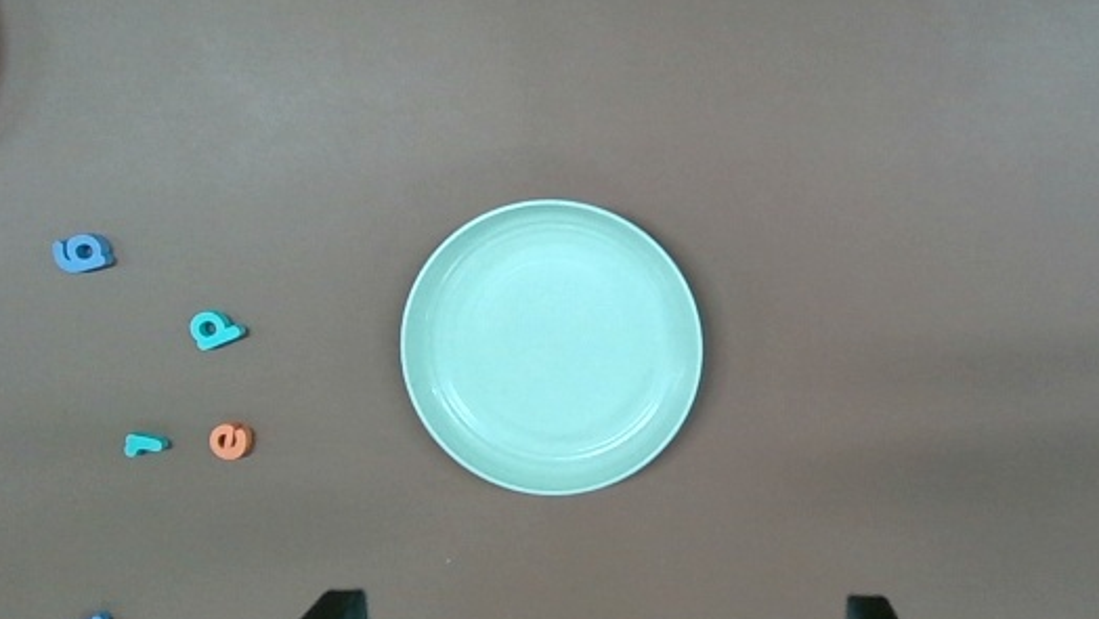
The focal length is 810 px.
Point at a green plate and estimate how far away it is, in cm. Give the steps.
Location: (552, 351)
Edges: (401, 347), (701, 347)
Size in the image = 701 − 401 = 300 px
Actual size ≈ 19.8 cm
Depth = focal length × actual size / size in the image = 810 × 19.8 / 300 = 53.5 cm
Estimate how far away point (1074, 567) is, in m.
0.59
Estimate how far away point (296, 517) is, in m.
0.58
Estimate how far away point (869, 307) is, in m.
0.56
